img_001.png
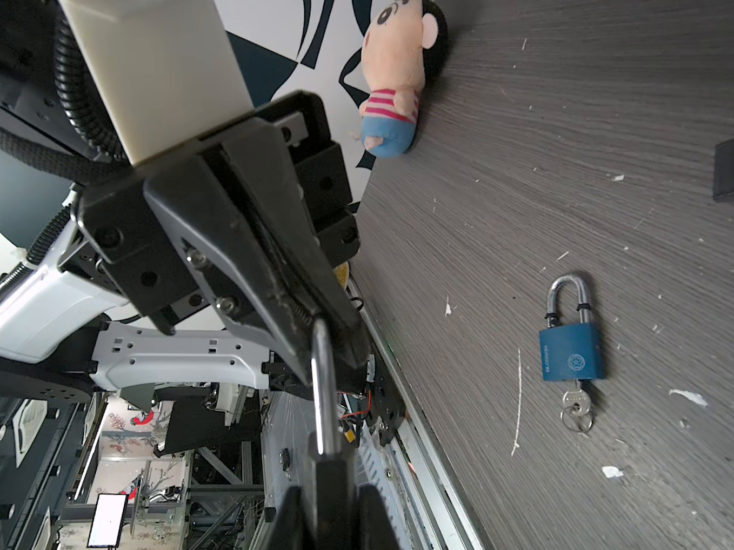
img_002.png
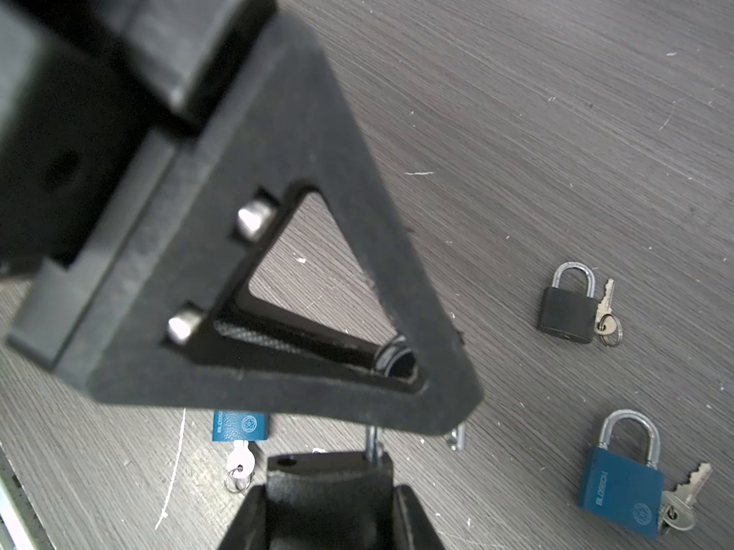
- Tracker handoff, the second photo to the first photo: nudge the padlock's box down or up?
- Up.
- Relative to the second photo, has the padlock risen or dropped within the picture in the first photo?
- Risen.
